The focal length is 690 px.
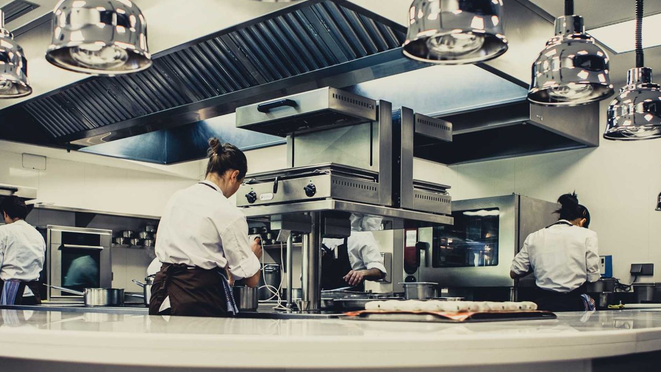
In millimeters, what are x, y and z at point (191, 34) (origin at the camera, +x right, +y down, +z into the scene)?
(-705, -767, 3457)

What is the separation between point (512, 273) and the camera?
515 cm

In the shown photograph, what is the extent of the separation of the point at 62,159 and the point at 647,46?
201 inches

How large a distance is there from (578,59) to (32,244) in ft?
13.1

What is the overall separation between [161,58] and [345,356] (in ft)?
9.77

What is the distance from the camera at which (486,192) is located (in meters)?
6.42

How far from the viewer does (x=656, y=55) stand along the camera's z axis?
17.4 ft

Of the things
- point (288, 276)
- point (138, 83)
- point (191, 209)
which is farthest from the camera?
point (138, 83)

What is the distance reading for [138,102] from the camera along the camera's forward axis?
14.0ft

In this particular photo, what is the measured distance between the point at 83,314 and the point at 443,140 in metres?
2.48

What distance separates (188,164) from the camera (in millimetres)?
7812

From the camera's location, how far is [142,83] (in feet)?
13.6

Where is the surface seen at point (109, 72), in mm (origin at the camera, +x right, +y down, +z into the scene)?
(-620, -318, 1894)

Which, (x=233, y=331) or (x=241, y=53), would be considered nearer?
(x=233, y=331)

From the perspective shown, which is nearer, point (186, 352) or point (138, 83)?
point (186, 352)

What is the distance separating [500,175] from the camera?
640 centimetres

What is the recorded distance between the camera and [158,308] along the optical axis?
8.72ft

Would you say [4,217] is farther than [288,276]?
Yes

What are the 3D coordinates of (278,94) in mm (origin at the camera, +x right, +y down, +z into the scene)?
(-292, -506, 3819)

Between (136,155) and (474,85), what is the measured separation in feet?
9.64

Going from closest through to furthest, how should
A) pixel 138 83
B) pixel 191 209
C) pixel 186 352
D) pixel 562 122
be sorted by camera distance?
pixel 186 352
pixel 191 209
pixel 138 83
pixel 562 122

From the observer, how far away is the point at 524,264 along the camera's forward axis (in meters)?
5.08

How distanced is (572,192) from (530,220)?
70 cm
